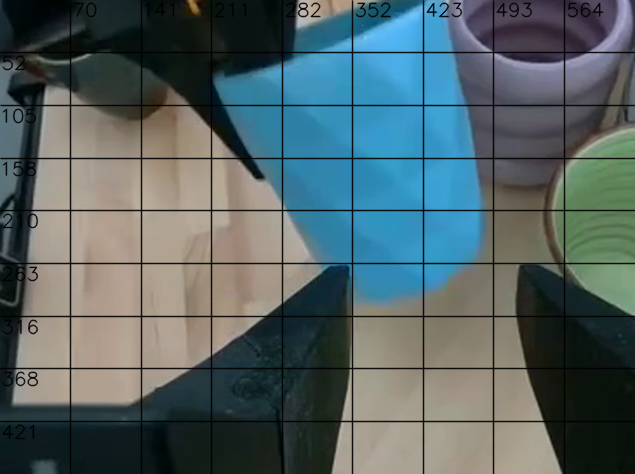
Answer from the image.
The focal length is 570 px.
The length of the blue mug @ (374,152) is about 12.4 centimetres.
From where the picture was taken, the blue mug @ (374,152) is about 19.2 centimetres away.
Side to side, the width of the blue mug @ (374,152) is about 7.7 centimetres.
